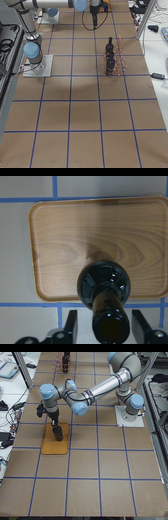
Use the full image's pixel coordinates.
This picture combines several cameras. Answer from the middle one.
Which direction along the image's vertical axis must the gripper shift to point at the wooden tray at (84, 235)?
up
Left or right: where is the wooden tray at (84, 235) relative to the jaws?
left
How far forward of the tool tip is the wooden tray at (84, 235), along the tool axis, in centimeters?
approximately 20.9 centimetres
